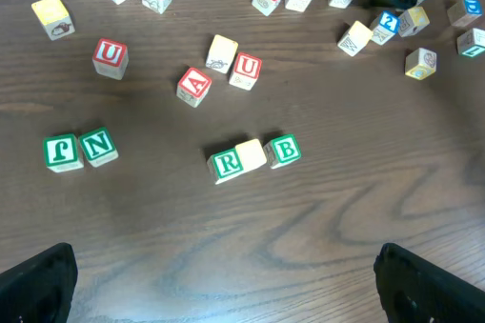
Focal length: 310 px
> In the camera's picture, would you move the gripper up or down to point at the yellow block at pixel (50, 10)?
up
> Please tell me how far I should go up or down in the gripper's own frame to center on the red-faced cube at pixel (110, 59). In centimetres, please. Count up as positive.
+1.4
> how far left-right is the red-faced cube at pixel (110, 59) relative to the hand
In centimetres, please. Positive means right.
-12.5
